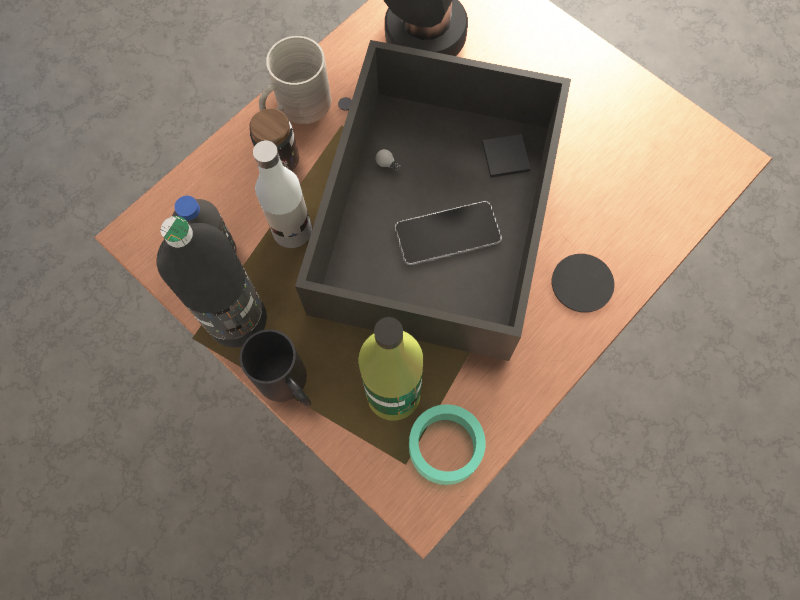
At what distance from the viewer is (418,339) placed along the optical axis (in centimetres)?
108.1

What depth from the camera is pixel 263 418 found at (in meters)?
1.71

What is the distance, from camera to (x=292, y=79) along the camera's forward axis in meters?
1.23

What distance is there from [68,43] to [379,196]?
4.459ft

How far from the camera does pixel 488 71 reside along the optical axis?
1.10 meters

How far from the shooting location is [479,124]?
1.20 metres

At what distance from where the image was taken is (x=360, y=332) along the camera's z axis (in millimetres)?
1091

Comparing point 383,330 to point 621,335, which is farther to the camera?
point 621,335

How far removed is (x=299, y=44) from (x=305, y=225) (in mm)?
287

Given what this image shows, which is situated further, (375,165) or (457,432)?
(375,165)

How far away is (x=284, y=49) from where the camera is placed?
1.15 meters

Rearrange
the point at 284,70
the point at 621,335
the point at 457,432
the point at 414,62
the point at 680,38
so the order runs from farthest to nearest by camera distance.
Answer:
the point at 680,38 → the point at 621,335 → the point at 284,70 → the point at 414,62 → the point at 457,432

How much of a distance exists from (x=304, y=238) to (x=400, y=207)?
0.506 ft

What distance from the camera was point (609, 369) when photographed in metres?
1.74

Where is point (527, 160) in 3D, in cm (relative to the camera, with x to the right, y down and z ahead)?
(19.8, -21.6, 116.8)

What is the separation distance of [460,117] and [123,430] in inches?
41.44

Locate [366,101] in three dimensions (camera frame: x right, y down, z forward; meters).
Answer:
(-0.050, -0.298, 1.133)

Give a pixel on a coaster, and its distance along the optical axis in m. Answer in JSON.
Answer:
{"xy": [583, 283], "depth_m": 1.109}
